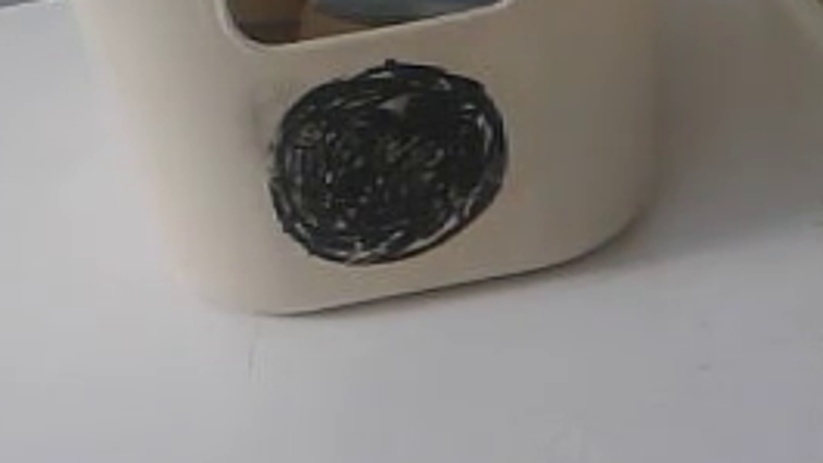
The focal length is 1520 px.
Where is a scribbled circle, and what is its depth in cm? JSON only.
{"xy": [389, 153], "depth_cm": 45.5}
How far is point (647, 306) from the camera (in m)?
0.472
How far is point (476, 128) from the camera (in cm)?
45.6
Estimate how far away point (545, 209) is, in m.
0.474
